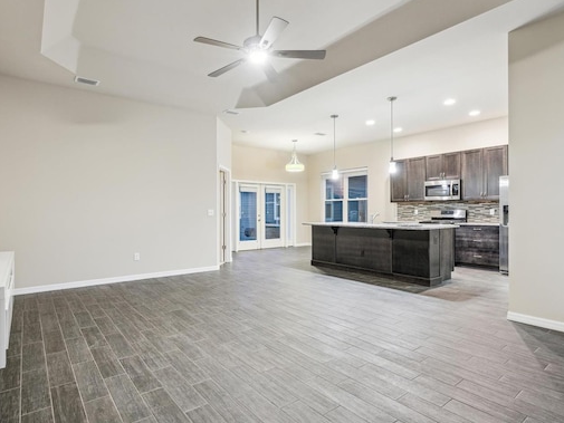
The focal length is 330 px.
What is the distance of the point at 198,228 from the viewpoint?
6223 millimetres

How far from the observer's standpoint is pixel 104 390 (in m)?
2.13

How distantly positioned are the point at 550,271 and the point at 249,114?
509 centimetres

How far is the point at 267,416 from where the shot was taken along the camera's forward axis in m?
1.88

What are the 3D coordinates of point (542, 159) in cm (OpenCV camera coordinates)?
(253, -51, 337)

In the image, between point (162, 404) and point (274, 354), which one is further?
point (274, 354)

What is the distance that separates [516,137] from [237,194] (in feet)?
22.6

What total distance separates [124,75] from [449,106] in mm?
5459

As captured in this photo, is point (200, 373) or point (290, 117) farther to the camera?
point (290, 117)

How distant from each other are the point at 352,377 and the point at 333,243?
441 cm

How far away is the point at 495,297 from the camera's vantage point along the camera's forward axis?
14.9ft

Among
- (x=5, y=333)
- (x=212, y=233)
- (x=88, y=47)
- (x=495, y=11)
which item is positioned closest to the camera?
(x=5, y=333)

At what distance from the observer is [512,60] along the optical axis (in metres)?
3.54

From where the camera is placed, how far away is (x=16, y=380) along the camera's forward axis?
2227mm

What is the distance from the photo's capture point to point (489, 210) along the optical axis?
723 cm

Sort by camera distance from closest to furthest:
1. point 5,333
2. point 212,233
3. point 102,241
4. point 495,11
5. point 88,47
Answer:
point 5,333 < point 495,11 < point 88,47 < point 102,241 < point 212,233

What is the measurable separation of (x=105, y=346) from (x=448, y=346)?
9.75 ft

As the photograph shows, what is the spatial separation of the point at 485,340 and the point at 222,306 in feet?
8.94

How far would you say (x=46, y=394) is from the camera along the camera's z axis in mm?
2060

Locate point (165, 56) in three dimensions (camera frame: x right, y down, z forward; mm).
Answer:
(-1552, -2062, 4350)

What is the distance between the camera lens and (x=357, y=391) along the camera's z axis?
2166 mm

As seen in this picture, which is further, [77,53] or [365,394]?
[77,53]

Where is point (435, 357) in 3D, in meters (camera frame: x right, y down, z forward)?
(1.21, 1.16, 2.68)
